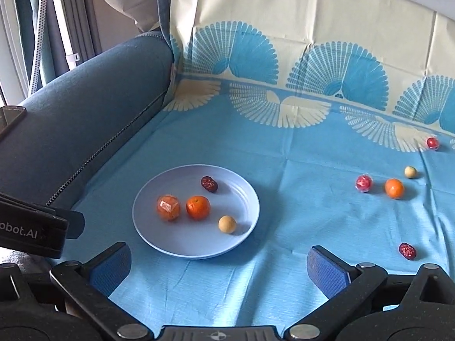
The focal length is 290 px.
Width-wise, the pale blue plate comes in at 19.1 cm.
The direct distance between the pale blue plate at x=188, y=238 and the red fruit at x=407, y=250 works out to 32.8 cm.
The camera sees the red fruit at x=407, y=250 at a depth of 35.8 cm.
